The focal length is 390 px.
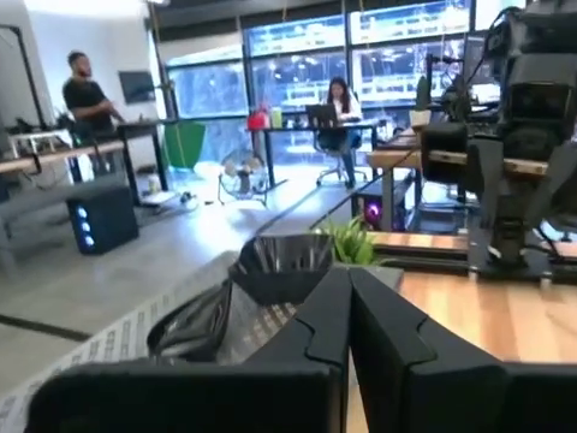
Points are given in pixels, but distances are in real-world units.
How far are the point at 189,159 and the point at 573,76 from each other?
15.355 feet

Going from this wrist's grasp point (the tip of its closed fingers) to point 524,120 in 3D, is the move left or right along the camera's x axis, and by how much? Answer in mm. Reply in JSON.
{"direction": "right", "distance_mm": 183}

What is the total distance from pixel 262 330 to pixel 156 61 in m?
4.99

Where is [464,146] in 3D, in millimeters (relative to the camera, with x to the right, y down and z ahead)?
(160, -64, 343)

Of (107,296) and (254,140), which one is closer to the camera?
(107,296)

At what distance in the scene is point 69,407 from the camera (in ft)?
0.12

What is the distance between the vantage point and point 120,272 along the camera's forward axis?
2.78m

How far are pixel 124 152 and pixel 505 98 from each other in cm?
379.7

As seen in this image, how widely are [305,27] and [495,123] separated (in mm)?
4267

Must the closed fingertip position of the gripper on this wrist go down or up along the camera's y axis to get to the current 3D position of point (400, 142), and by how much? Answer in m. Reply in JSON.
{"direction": "up", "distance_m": 0.414}

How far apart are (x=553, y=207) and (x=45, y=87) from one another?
432.3cm

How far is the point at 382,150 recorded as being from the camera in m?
1.95

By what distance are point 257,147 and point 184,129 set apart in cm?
87.3

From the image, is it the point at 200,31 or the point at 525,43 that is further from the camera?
the point at 200,31

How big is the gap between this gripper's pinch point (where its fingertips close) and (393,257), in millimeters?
631

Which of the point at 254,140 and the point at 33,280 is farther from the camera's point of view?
the point at 254,140

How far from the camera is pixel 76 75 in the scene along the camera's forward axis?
11.679 ft

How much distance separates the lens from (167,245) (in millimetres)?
3202

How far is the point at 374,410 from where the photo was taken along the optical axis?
77 millimetres

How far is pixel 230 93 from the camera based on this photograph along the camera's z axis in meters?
4.60

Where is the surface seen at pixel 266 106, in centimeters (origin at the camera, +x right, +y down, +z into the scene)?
(-24.4, -124.2, 443.6)

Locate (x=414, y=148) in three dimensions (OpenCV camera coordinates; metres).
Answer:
(0.632, -0.341, 1.919)

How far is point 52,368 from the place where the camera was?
0.28 meters

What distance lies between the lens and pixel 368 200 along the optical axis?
8.516ft

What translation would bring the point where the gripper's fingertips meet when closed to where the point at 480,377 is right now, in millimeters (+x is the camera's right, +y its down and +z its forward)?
(2, -4, -71)

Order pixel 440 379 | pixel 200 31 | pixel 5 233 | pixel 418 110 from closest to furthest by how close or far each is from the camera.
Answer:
pixel 440 379
pixel 418 110
pixel 5 233
pixel 200 31

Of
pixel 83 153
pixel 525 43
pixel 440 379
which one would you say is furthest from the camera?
pixel 83 153
